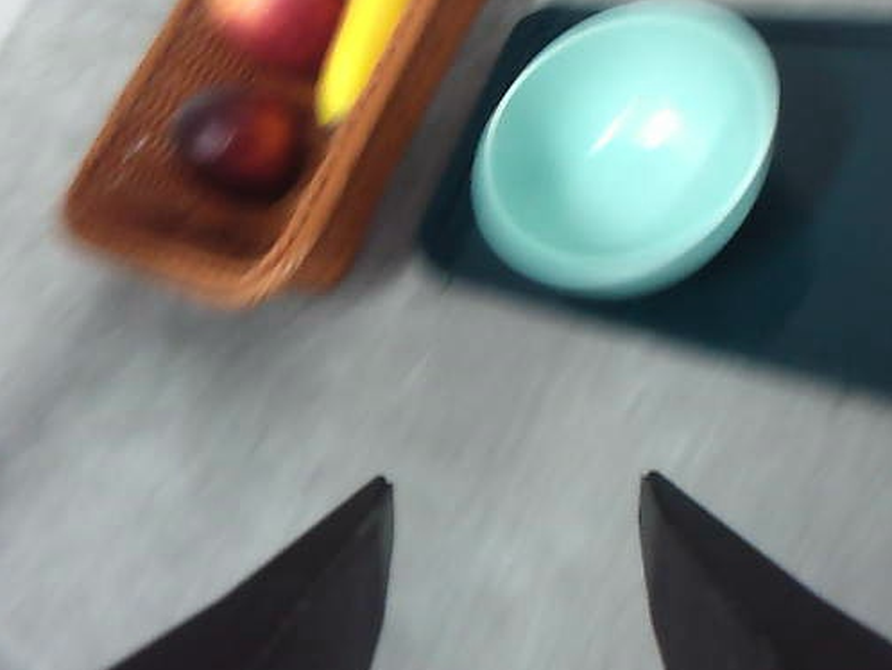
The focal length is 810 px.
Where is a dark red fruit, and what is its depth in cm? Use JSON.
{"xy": [237, 135], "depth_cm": 42.4}
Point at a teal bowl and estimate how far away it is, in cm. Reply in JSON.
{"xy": [624, 156], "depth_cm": 37.6}
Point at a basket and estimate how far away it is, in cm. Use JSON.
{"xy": [133, 206], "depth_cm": 48.2}
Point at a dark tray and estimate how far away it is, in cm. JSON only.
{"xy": [882, 266], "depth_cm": 31.1}
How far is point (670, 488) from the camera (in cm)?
11.5
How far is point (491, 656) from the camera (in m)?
0.320
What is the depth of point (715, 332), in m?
0.330
